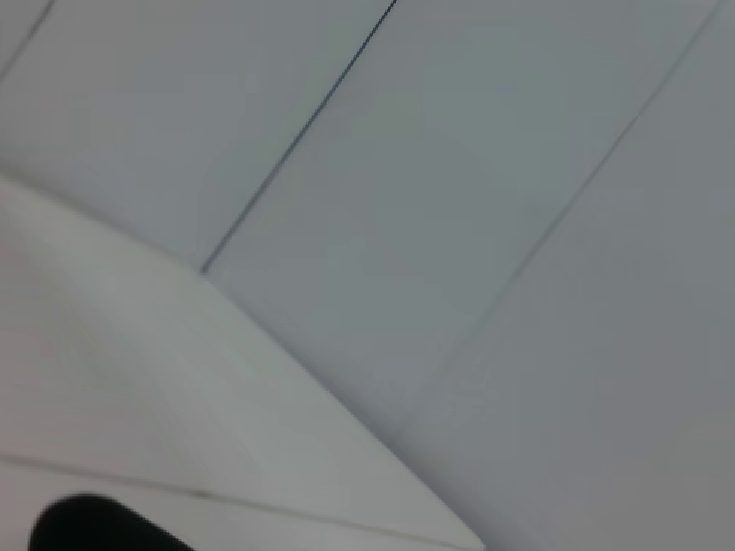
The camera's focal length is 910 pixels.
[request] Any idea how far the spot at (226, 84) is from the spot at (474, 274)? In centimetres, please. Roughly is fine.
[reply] Looks like 38 cm.
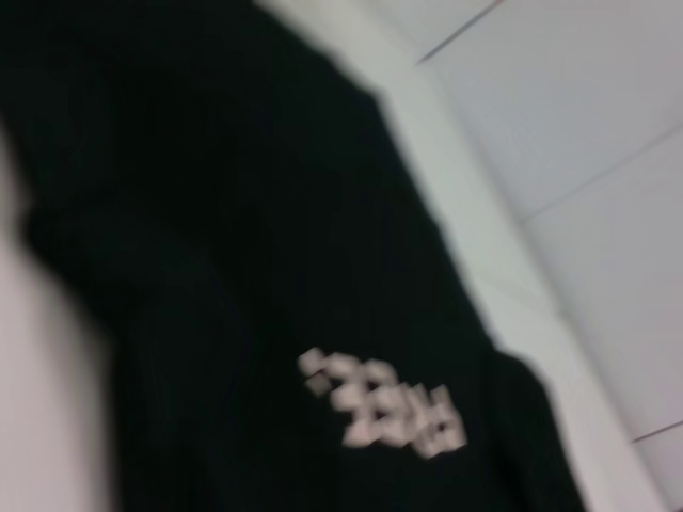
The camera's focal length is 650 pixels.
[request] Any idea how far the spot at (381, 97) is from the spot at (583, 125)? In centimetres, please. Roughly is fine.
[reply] Looks like 38 cm.
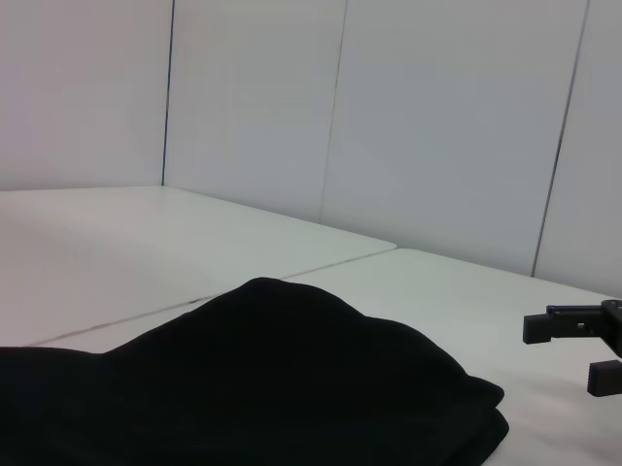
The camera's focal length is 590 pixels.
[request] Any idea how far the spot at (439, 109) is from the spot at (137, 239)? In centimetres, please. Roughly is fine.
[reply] Looks like 49 cm.
